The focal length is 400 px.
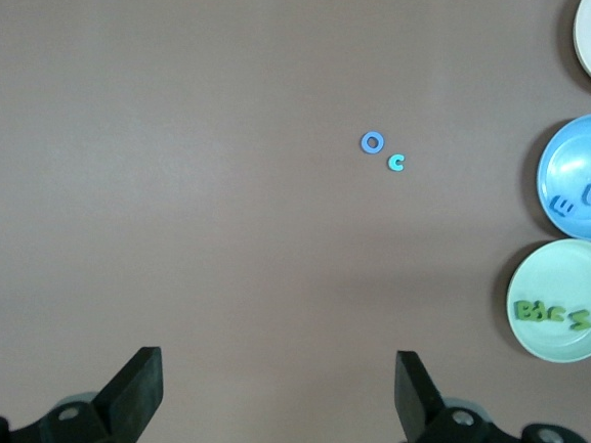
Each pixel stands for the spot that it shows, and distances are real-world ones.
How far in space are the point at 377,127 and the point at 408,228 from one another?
166 mm

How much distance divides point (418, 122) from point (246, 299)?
0.385 metres

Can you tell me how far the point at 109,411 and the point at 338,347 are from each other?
0.553 meters

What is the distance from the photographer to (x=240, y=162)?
1.989ft

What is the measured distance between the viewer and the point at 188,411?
632 millimetres

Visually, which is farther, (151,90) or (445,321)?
(445,321)

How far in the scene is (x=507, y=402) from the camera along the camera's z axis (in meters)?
0.654

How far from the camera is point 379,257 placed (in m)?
0.626

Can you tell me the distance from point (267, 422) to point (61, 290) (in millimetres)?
382

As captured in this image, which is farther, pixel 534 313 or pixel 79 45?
pixel 534 313

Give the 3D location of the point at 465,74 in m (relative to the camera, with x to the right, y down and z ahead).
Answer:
(0.266, -0.231, 0.611)

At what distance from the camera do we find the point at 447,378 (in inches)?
25.45

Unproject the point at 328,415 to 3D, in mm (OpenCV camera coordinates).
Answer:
(54, 316, 642)

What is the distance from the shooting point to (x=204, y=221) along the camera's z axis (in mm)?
611

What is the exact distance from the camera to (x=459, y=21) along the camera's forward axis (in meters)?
0.605

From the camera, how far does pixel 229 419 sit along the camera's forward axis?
0.636 m

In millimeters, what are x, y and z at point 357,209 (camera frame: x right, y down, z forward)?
(98, -19, 619)

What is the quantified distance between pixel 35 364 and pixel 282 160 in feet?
1.621

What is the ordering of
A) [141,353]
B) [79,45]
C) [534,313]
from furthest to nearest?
1. [534,313]
2. [79,45]
3. [141,353]

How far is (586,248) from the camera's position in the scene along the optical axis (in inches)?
24.46

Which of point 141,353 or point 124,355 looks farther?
point 124,355

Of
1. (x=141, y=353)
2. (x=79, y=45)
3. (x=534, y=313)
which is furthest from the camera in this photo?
(x=534, y=313)

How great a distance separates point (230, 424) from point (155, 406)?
558mm
